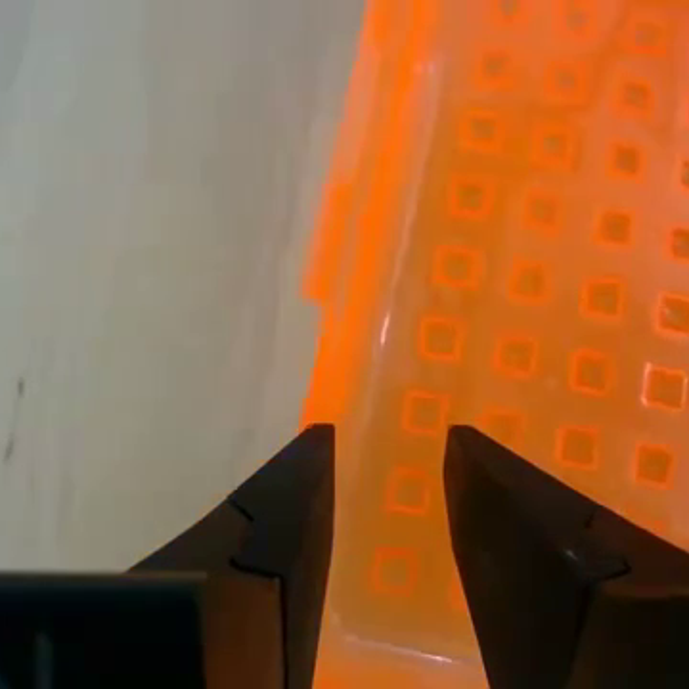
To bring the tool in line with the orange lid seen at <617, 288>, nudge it right.
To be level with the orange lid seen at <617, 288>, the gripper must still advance 5 centimeters.
